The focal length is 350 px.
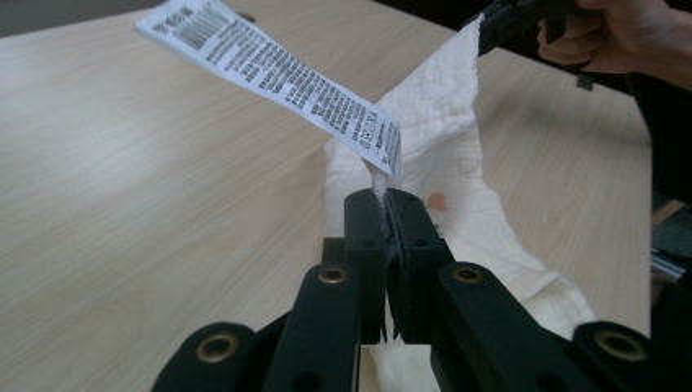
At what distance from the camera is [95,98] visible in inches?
12.06

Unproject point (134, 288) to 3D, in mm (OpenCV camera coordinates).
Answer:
(-115, 51, 192)

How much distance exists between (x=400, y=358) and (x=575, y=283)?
140mm

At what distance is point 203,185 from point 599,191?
336mm

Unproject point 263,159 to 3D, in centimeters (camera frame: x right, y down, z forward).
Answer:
(-6.4, -2.9, 28.1)

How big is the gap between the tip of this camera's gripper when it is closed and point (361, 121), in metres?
0.036

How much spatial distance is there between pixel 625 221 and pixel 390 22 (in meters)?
0.418

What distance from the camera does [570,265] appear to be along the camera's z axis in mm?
249

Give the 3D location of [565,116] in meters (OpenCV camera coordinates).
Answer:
(0.258, -0.092, 0.409)

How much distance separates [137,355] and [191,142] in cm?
16.7

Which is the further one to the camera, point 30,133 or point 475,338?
point 30,133

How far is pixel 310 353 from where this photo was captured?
5.3 cm

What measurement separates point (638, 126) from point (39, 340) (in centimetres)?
57.9

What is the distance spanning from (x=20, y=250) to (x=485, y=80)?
47.3cm

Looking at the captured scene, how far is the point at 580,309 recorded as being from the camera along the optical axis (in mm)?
219

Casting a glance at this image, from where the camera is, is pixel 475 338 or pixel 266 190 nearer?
pixel 475 338

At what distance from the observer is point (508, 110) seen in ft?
1.309

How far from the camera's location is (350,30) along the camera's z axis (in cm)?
49.7

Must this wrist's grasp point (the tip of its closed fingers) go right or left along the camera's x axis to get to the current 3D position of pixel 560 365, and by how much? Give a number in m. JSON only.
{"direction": "right", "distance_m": 0.019}

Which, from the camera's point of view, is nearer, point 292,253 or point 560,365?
point 560,365

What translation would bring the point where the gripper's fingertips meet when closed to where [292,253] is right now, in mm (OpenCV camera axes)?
(-43, 30, 110)

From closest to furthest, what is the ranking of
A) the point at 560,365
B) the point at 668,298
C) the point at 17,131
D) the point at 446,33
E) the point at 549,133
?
the point at 560,365 → the point at 17,131 → the point at 668,298 → the point at 549,133 → the point at 446,33

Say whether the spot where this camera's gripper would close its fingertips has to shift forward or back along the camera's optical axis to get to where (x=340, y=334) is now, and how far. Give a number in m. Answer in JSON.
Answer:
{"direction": "back", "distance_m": 0.056}

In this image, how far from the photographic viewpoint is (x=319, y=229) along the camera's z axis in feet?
0.782

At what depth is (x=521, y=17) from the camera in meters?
0.267

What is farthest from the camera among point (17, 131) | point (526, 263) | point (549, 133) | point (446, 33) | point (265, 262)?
point (446, 33)

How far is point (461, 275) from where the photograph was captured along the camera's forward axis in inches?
2.81
